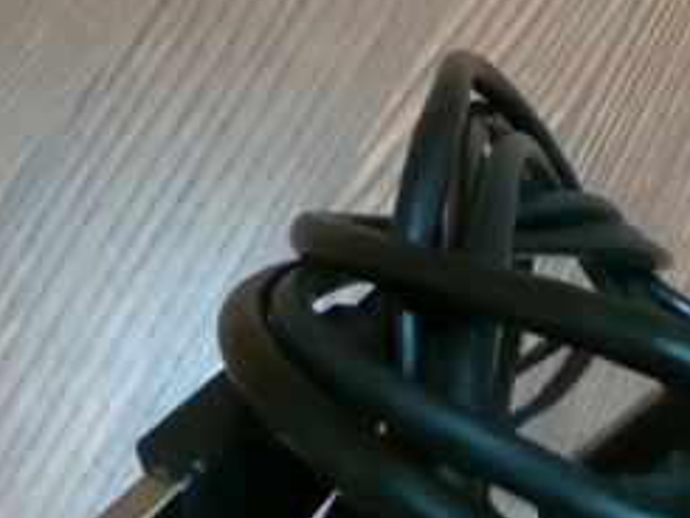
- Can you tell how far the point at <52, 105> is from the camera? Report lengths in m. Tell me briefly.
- The depth of the point at <52, 105> is 0.413 m.
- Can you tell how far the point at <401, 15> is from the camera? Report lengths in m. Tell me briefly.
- The depth of the point at <401, 15> is 0.429 m.
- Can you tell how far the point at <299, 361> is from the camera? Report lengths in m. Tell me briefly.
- The depth of the point at <299, 361> is 0.083 m.
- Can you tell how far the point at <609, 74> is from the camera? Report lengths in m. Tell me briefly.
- The depth of the point at <609, 74> is 0.423 m.
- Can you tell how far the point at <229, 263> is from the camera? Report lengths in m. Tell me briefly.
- The depth of the point at <229, 263> is 0.396 m.
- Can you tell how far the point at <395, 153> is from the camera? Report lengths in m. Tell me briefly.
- The depth of the point at <395, 153> is 0.410 m.
